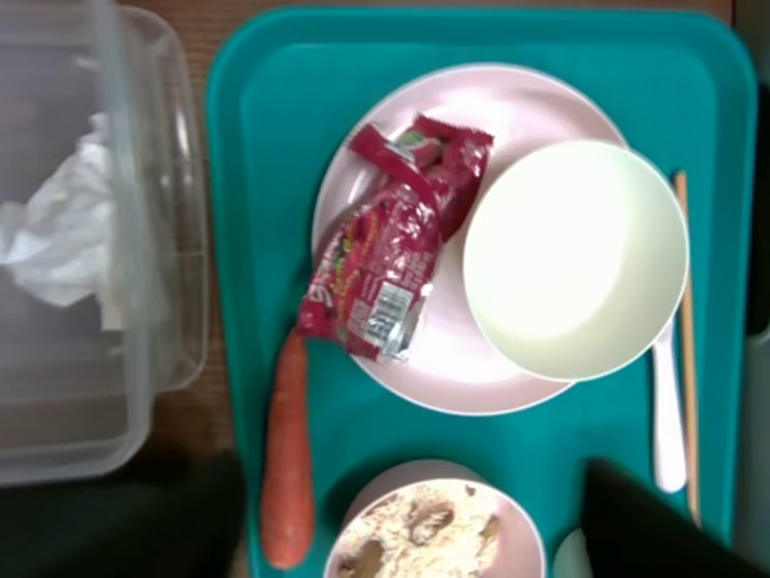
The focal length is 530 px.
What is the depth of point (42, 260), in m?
0.225
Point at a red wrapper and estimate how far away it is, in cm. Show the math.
Location: (360, 305)
Endpoints: (356, 355), (429, 118)
Size in pixels = sqrt((429 - 356)^2 + (355 - 118)^2) = 248 px
Real size ≈ 12.5 cm
Distance from the camera = focal length * real size / size in pixels = 530 * 12.5 / 248 = 26.7 cm
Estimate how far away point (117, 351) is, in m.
0.272
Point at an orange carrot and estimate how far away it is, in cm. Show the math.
Location: (289, 502)
Endpoints: (267, 449), (309, 449)
Size in pixels = 309 - 267 = 42 px
Real size ≈ 2.2 cm
Distance from the camera = focal length * real size / size in pixels = 530 * 2.2 / 42 = 27.8 cm
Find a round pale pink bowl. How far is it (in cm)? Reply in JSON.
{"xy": [393, 480], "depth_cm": 28.7}
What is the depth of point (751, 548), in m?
0.344
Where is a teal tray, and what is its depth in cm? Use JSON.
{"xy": [310, 62], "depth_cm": 26.8}
